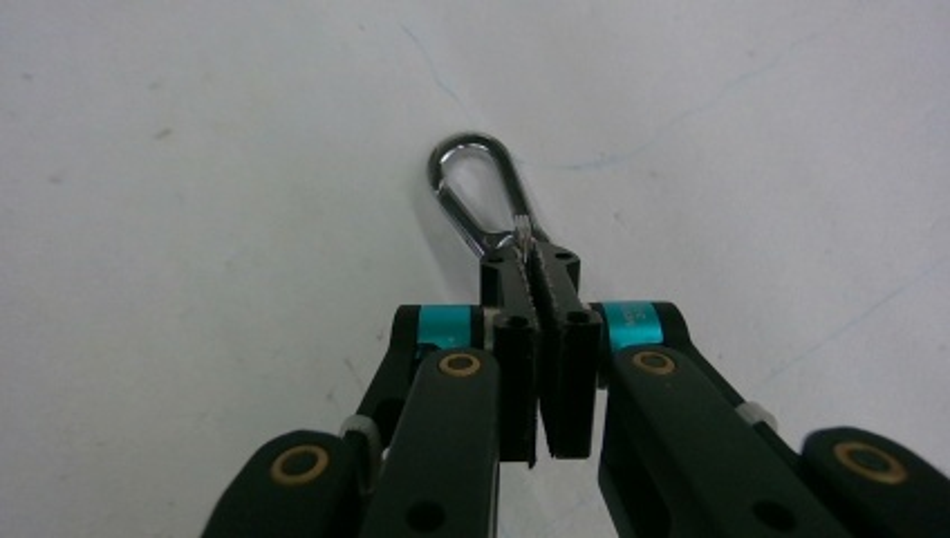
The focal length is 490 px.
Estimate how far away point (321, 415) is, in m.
0.13
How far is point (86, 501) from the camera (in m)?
0.13
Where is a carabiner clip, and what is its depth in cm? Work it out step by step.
Position in the image: (467, 142)
Opposite edges: (449, 215), (518, 183)
Apparent span = sqrt((518 - 449)^2 + (215 - 183)^2) = 76 px
Actual span: about 2.1 cm
Depth = focal length * actual span / apparent span = 490 * 2.1 / 76 = 13.5 cm
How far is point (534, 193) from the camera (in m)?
0.14
